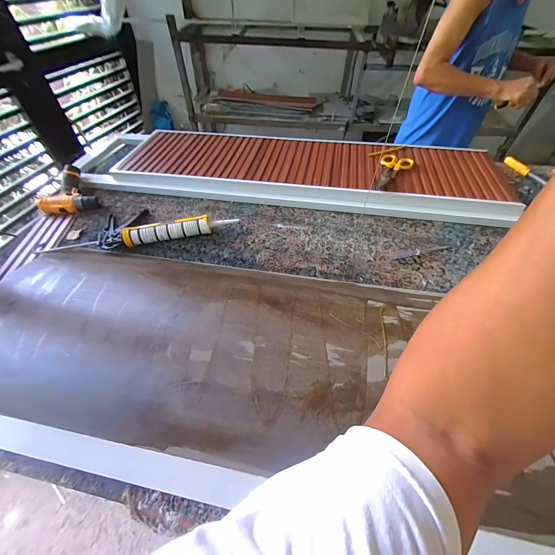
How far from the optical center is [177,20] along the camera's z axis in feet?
6.078

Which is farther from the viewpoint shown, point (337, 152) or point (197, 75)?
point (197, 75)

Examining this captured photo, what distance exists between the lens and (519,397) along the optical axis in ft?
0.470

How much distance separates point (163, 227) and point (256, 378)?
53.2 centimetres

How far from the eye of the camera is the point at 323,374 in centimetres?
45.8

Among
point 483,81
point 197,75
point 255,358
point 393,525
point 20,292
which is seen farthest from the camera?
point 197,75

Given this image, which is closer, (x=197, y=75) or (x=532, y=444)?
(x=532, y=444)

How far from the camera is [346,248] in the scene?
2.467 ft

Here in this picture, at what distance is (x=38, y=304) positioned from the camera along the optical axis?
57.7 cm

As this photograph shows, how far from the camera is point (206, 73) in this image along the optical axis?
227.9cm

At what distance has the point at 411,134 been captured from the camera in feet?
4.231

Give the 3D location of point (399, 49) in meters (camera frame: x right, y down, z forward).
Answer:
(0.795, -1.491, 1.716)

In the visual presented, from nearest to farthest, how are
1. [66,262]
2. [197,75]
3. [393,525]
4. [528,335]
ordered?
[393,525] → [528,335] → [66,262] → [197,75]

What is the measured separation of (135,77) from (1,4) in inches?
41.06

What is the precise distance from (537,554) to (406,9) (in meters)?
2.577

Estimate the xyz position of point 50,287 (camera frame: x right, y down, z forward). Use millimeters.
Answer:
(-533, 23, 617)

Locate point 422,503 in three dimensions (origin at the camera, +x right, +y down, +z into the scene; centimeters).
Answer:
(7.0, 10.9, 12.6)

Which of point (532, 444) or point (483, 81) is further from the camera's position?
point (483, 81)

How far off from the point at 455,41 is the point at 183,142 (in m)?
1.094

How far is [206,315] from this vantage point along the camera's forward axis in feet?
1.777

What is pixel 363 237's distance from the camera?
0.780 metres

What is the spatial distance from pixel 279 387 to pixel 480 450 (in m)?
0.334

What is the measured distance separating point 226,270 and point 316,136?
1672 mm
